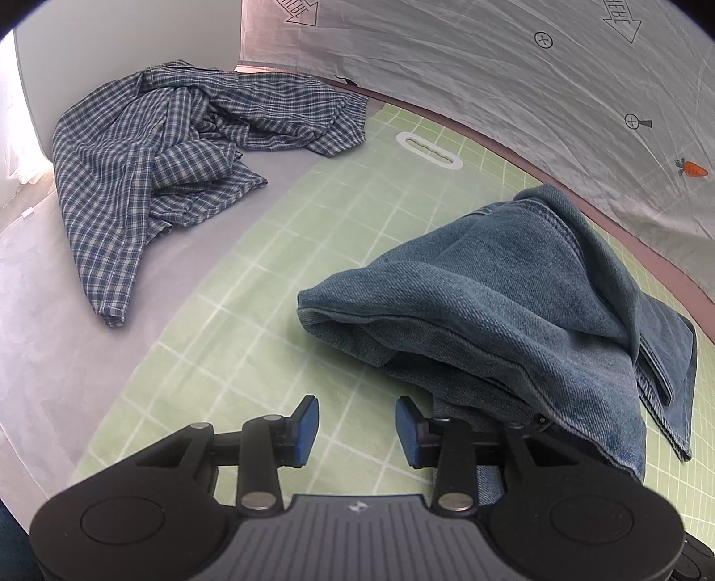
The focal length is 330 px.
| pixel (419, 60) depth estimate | 40.7 centimetres |
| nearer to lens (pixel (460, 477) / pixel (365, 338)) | Pixel (460, 477) |
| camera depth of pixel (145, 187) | 22.5 centimetres |
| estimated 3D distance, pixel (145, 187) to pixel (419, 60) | 45.8 centimetres |
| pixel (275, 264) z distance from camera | 26.0 centimetres |
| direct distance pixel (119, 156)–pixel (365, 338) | 28.0 centimetres |
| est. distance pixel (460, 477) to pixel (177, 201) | 30.9 centimetres |
